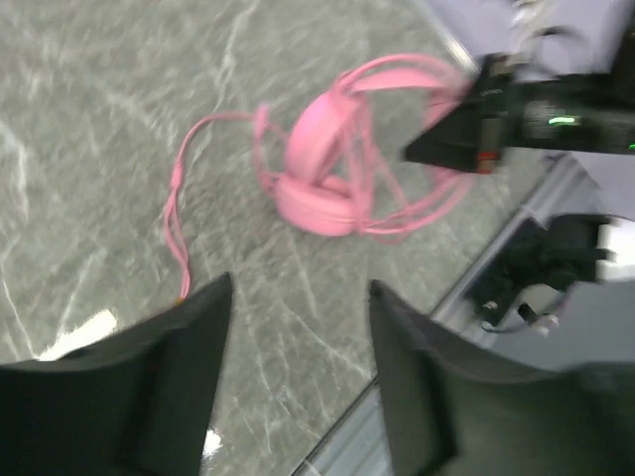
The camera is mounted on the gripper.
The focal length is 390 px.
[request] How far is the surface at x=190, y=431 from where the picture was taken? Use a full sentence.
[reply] The camera sees the surface at x=190, y=431 at a depth of 9.9 cm.
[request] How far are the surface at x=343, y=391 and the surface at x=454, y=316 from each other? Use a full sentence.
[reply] The straight-line distance between the surface at x=343, y=391 and the surface at x=454, y=316 is 19.4 cm.
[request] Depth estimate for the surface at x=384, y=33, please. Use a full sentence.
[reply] From where the picture was taken, the surface at x=384, y=33 is about 63.0 cm away.
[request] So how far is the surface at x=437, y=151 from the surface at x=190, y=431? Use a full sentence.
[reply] The estimated distance from the surface at x=190, y=431 to the surface at x=437, y=151 is 34.7 cm.
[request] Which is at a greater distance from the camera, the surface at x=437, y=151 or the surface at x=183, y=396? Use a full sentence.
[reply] Comparing the surface at x=437, y=151 with the surface at x=183, y=396, the object at greater depth is the surface at x=437, y=151.
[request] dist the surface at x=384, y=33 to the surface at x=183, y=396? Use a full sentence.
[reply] A straight line from the surface at x=384, y=33 to the surface at x=183, y=396 would be 67.1 cm long.
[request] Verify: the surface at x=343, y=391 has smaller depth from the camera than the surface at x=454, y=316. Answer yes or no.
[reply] yes
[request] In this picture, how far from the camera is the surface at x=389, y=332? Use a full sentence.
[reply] The surface at x=389, y=332 is at a depth of 10.5 cm.
